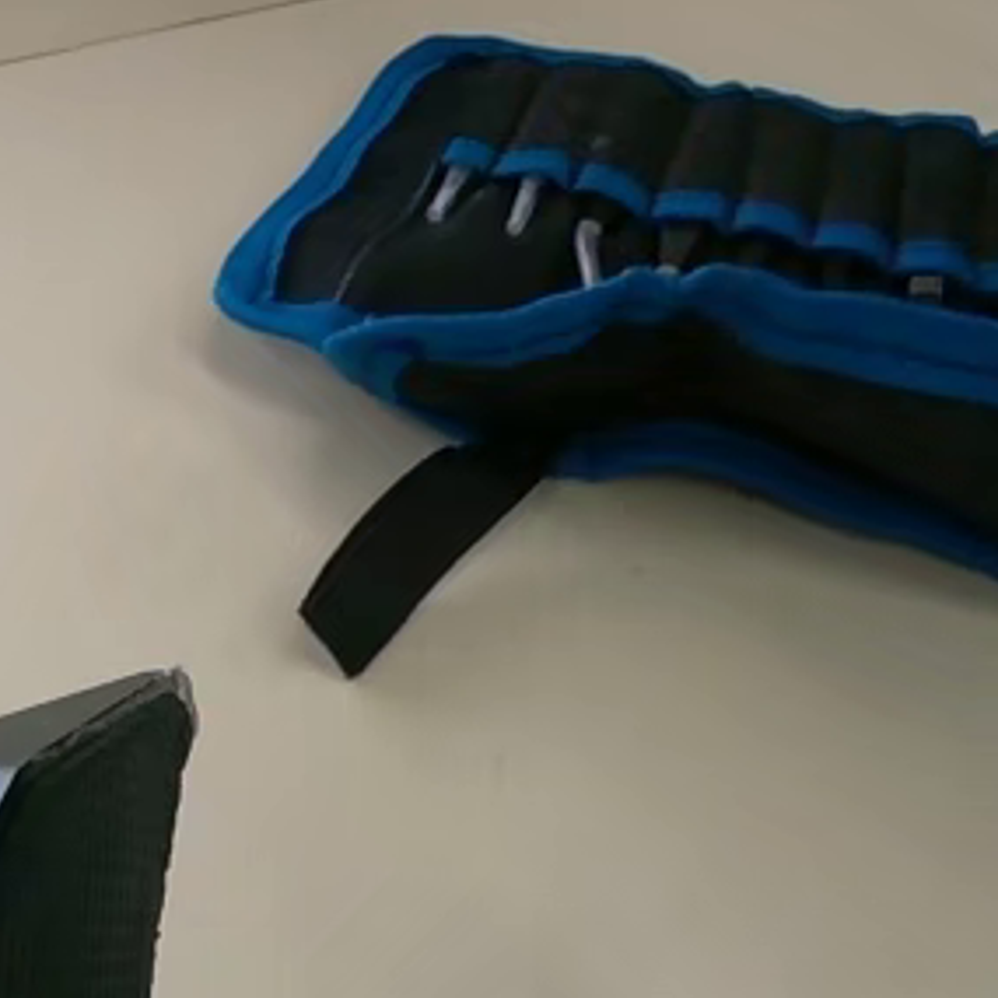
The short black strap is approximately 0.6 inches in width.
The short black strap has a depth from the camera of 9.0 inches.
